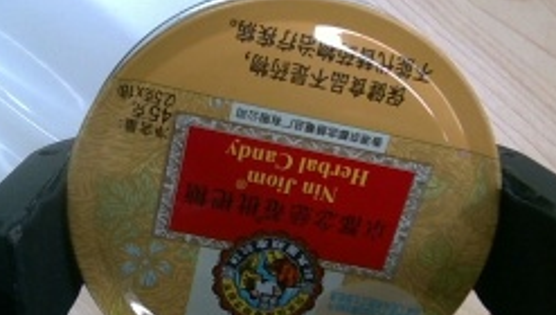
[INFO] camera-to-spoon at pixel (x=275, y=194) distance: not in the image
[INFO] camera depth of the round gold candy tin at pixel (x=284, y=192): 6.8cm
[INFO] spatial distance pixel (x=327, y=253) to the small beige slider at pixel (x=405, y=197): no small beige slider visible
